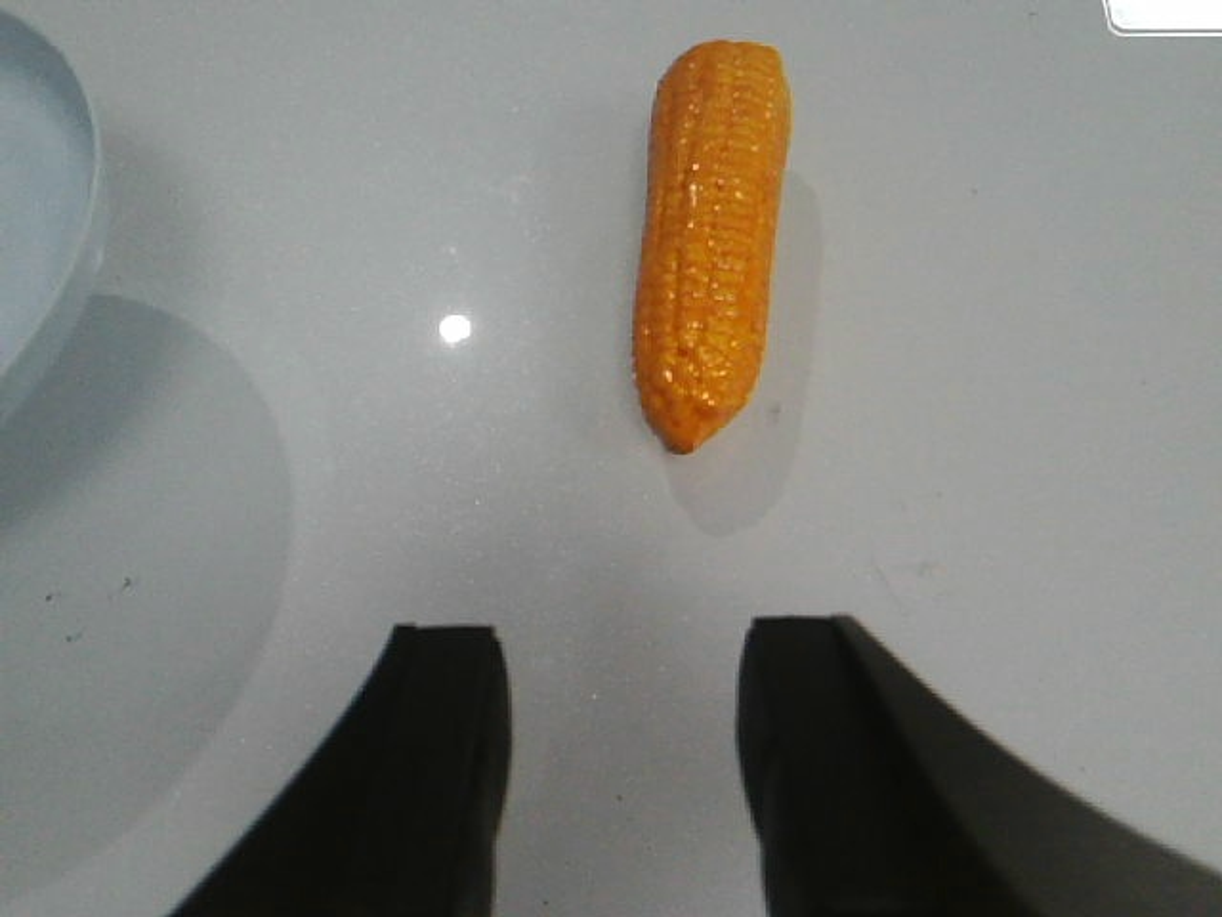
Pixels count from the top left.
Query: Can the hand, opened 1.8 centimetres, get around the corn at pixel <709, 237>? (Y/N)
Result: N
Query: Report the depth value at the corn at pixel <709, 237>. I need it in centimetres. Roughly is fine. Say it as you would aloud.
Result: twenty-seven centimetres
